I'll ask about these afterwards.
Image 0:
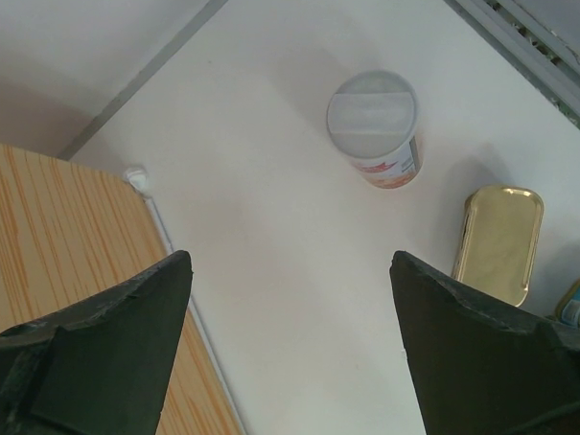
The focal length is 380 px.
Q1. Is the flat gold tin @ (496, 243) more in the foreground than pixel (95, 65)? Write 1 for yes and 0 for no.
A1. 1

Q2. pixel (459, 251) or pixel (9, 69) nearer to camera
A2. pixel (459, 251)

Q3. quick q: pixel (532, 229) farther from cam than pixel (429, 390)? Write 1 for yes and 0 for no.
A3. 1

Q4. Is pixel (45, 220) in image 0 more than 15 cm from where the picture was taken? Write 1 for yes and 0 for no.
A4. 1

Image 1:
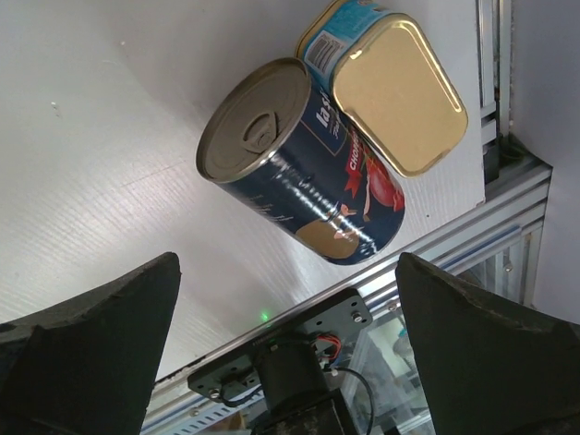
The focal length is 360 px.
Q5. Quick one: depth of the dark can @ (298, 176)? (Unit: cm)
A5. 16.9

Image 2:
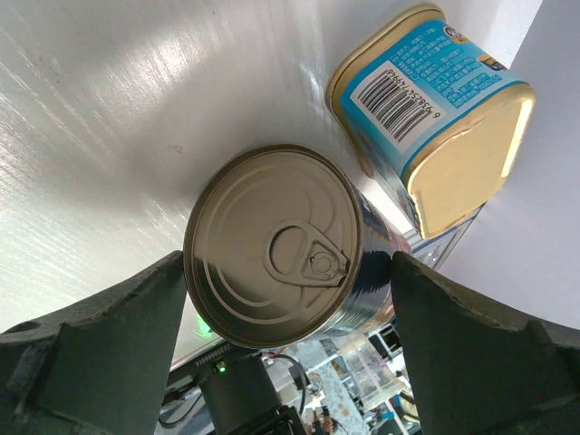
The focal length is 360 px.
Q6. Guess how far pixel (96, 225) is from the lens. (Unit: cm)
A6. 13.4

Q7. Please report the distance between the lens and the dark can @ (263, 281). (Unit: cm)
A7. 11.0

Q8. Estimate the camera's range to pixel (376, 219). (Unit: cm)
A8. 12.8

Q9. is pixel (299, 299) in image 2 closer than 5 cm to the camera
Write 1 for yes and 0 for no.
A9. 0

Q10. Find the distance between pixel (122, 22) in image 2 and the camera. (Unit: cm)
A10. 8.6

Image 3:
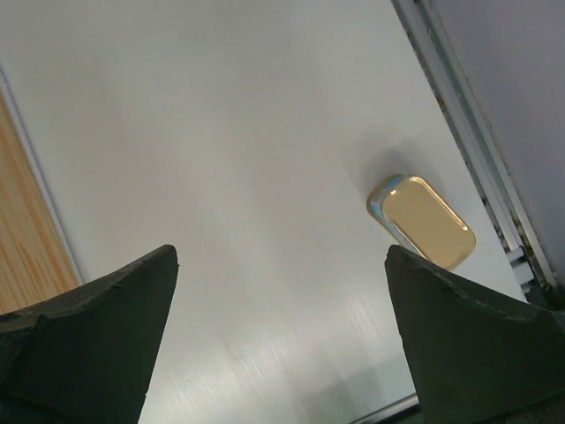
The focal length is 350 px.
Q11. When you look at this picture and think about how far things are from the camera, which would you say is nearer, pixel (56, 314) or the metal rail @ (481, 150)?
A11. pixel (56, 314)

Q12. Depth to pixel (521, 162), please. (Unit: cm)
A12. 37.0

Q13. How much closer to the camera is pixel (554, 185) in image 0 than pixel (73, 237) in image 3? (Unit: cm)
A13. 5.1

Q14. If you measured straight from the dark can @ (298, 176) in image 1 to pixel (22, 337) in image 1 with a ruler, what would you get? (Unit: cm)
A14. 12.3

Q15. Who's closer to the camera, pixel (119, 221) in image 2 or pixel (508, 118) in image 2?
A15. pixel (508, 118) in image 2

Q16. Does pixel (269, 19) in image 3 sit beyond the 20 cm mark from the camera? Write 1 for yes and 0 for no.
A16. 1

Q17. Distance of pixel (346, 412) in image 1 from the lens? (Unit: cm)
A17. 28.5

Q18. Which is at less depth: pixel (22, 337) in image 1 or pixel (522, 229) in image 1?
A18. pixel (22, 337) in image 1

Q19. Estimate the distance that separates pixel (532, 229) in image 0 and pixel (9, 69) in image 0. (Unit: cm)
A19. 55.4

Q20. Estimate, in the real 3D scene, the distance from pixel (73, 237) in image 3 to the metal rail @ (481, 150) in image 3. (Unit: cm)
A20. 45.5

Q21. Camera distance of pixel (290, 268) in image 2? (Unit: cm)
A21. 10.7

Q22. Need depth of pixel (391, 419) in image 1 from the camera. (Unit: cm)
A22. 67.3

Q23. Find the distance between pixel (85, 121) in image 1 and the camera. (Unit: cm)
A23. 19.4

